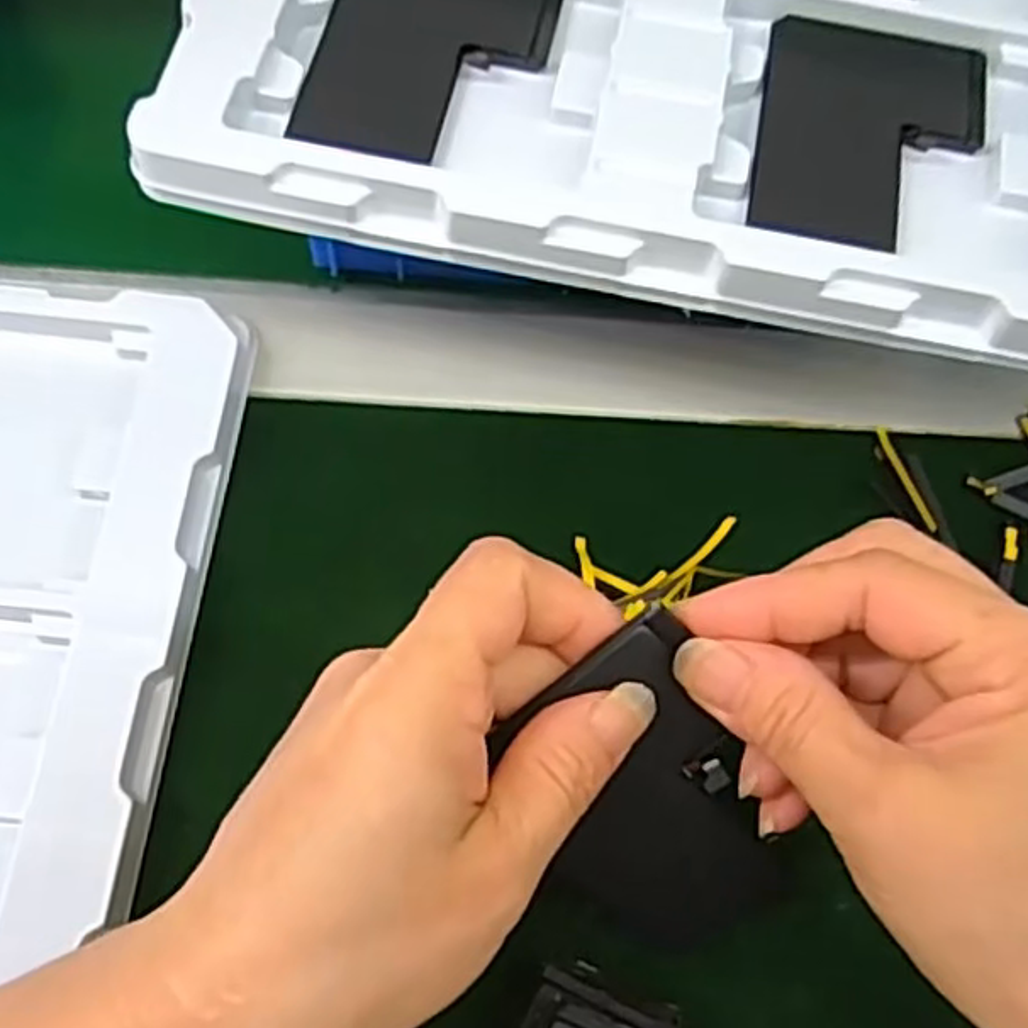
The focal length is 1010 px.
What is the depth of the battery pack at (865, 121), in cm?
29.7
